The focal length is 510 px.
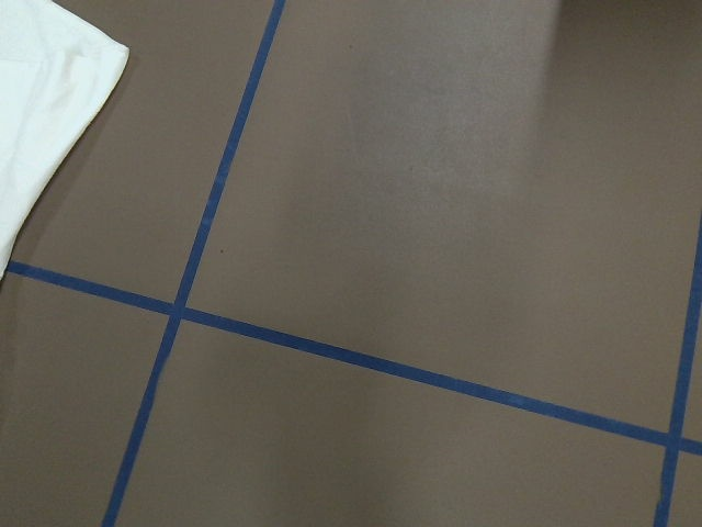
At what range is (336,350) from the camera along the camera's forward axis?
0.41 meters

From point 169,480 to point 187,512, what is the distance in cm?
2.7

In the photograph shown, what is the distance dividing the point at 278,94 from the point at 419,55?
0.426 feet

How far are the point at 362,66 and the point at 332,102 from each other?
4.3 cm

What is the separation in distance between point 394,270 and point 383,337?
0.06 meters

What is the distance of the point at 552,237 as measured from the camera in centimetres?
41.4

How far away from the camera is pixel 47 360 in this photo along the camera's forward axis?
41.2cm

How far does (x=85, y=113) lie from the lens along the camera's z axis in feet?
1.47

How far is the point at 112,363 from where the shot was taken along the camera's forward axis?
16.11 inches

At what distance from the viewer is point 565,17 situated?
449 mm

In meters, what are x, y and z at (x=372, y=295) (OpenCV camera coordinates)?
(0.016, 0.028, 0.411)

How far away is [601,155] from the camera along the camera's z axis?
42.5cm

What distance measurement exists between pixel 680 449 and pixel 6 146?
60.8 centimetres

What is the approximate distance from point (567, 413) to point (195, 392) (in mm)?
290

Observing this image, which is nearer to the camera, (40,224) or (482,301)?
(482,301)

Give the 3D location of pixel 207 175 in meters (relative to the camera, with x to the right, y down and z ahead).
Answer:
(-0.124, -0.075, 0.436)

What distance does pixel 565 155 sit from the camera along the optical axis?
1.398 ft

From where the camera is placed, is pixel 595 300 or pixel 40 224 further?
pixel 40 224

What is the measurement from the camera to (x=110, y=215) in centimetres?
43.3

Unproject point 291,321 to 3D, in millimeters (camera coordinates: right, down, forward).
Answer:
(-50, 48, 410)

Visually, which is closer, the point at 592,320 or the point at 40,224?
the point at 592,320
